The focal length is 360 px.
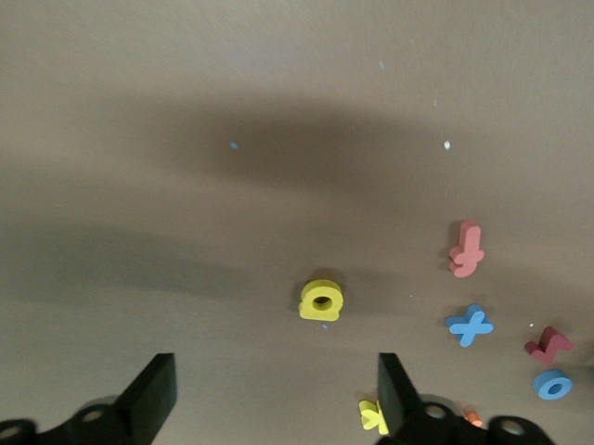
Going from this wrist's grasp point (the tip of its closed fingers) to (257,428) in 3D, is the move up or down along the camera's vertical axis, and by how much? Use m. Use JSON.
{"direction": "down", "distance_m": 0.087}

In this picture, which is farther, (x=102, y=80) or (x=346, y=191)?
(x=346, y=191)

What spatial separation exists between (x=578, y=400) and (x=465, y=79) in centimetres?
28.1

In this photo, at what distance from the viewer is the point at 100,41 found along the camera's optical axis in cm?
14.7

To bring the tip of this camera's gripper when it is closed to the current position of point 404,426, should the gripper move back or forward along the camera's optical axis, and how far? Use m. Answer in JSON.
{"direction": "back", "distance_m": 0.065}

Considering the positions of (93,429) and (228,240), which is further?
(228,240)

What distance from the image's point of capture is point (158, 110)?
16.1 centimetres

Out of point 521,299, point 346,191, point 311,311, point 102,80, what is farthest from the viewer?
point 521,299

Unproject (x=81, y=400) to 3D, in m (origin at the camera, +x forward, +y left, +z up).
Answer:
(0.235, 0.144, -0.114)

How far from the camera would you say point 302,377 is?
0.24 m

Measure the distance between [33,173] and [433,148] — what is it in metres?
0.19

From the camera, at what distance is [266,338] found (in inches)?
8.93

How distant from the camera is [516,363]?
0.26 meters

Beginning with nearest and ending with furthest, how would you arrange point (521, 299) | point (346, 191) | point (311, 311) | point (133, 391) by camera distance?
1. point (133, 391)
2. point (346, 191)
3. point (311, 311)
4. point (521, 299)

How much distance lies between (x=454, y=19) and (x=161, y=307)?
0.685 feet

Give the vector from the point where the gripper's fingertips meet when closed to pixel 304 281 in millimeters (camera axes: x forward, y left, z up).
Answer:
(45, -13, 30)

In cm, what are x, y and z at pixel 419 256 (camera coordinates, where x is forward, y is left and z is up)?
(20.9, -7.0, -1.7)

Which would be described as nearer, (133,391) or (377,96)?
(133,391)

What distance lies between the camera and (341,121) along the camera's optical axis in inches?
6.72

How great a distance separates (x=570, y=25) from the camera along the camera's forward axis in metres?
0.16

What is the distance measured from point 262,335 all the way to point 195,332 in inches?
1.61

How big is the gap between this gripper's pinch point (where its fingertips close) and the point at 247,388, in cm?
9.8

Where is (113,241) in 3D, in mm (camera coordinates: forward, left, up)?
(187, 97, -8)

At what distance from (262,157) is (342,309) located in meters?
0.11

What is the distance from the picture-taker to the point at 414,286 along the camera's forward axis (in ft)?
0.72

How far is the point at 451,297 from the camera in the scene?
0.23 m

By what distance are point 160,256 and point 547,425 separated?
0.34 metres
